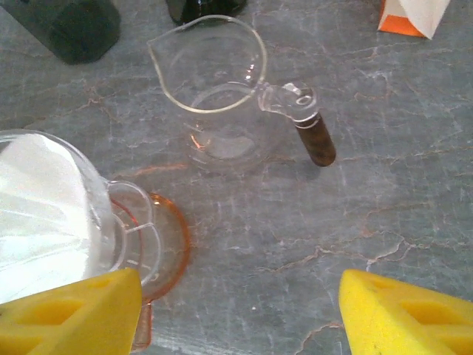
Query: Give me the signed offset of the brown handle from the camera along each of the axes x right, y up, z forward, in millimeters.
Result: 53, 32, 210
Query: In millimeters, how far is the paper coffee filter from the fingertips along x, y and z, given camera axes x right, y up, z forward? Positive values mean it lies in that axis's positive direction from the fingertips.
Result: -79, 7, 25
